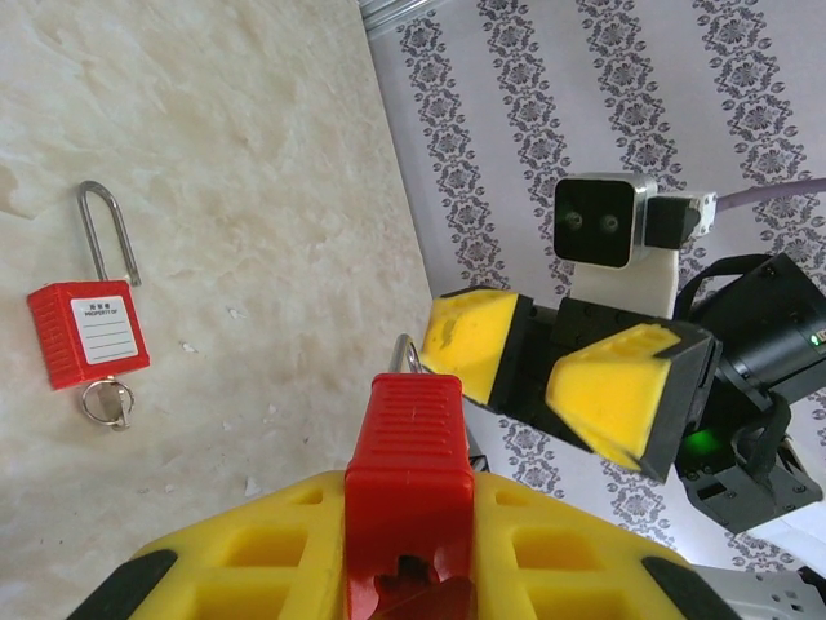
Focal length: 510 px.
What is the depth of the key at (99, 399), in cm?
25.0
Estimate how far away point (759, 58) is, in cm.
64.7
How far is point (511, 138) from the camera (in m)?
0.768
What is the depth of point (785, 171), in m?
0.642
